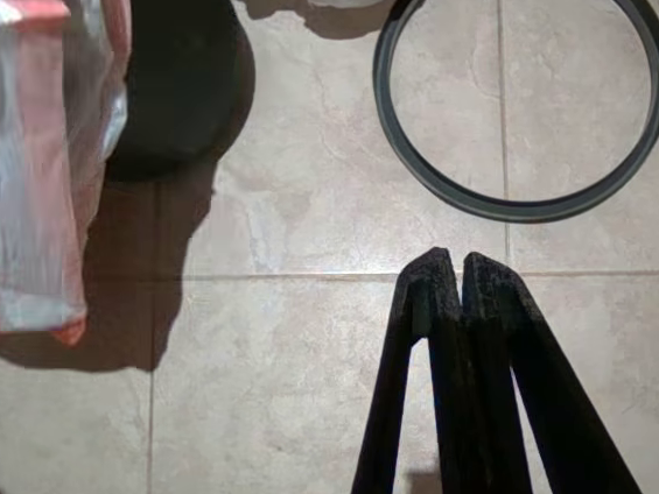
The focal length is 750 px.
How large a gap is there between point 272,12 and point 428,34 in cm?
14.2

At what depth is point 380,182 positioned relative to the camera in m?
0.660

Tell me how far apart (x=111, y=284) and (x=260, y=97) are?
0.210m

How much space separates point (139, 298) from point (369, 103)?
0.263 m

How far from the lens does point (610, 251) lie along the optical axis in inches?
24.62

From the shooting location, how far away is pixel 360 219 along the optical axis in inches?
25.83

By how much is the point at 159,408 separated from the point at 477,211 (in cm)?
31.8

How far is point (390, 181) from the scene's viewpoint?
2.163ft

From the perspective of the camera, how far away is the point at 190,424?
639 millimetres

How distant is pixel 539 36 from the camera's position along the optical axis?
663 mm

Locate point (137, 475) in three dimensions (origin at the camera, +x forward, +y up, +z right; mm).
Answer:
(635, -193, -161)

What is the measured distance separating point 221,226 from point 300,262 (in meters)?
0.077

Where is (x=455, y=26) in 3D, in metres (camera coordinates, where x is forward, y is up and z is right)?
(0.675, 0.195, 0.113)

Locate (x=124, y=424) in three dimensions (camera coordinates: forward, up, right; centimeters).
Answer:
(64.5, -15.1, -17.3)

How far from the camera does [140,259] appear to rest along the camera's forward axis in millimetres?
672

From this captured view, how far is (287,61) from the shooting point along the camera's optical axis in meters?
0.691

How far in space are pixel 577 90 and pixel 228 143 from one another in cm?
31.0

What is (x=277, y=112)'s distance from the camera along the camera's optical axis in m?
0.684
